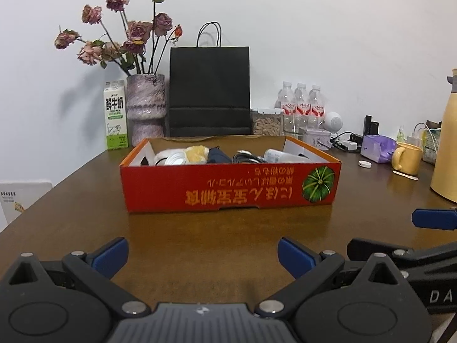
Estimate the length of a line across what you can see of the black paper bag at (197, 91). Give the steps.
Actual size ≈ 25.2 cm
Edge pixels: (168, 92), (249, 90)
Size in the image = √((249 − 168)² + (92 − 90)²) = 81 px
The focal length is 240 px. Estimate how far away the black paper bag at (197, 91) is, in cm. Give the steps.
Distance = focal length × actual size / size in the image = 240 × 25.2 / 81 = 74.7 cm
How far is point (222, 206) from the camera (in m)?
0.329
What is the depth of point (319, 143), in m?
0.729
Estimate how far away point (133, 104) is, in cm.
69.8
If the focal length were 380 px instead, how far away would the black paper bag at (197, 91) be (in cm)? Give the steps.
Distance = focal length × actual size / size in the image = 380 × 25.2 / 81 = 118.2 cm
